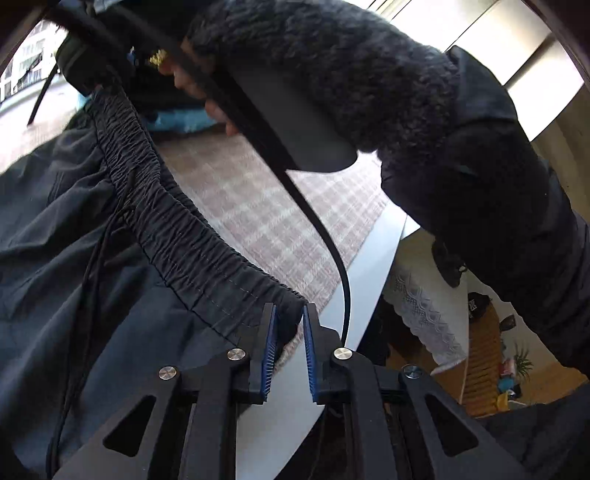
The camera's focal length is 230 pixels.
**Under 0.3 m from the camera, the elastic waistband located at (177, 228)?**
Yes

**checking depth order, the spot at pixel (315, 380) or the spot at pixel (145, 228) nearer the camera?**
It's the spot at pixel (315, 380).

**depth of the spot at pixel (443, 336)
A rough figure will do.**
The depth is 0.65 m.

